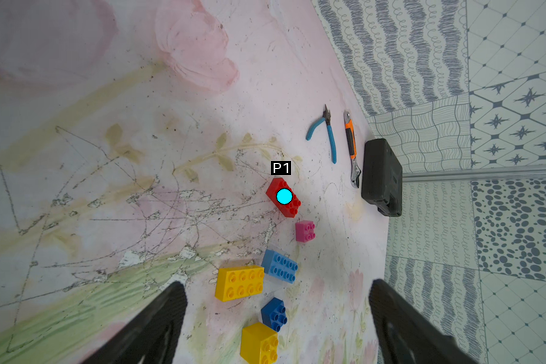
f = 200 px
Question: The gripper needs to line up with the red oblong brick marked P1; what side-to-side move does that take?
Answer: My estimate is 10 mm right.

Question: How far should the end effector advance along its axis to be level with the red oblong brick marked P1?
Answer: 216 mm from the fingertips.

